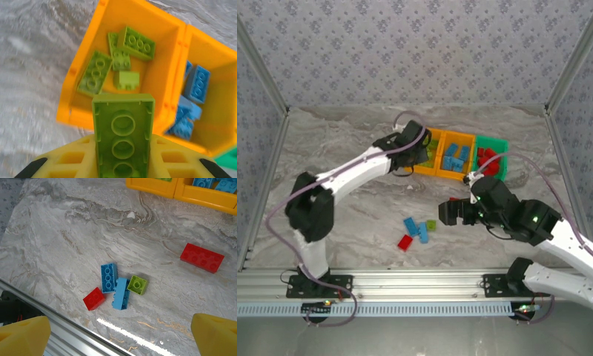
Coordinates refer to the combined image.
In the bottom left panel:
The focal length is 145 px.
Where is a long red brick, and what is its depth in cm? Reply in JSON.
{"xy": [201, 257], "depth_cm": 25.6}
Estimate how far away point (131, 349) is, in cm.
29.1
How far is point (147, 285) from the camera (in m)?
0.298
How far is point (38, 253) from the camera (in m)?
0.464
